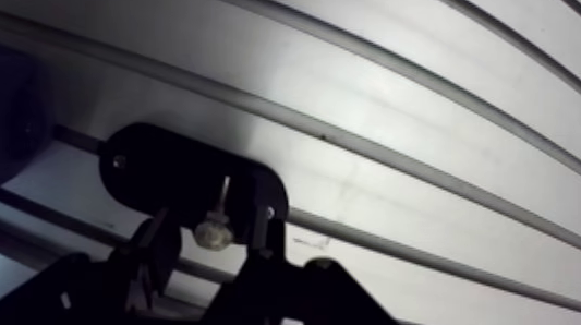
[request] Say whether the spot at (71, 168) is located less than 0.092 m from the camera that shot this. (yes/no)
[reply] No
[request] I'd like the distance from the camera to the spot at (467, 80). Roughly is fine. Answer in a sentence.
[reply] Relative to the camera, the spot at (467, 80) sits at a depth of 0.23 m.
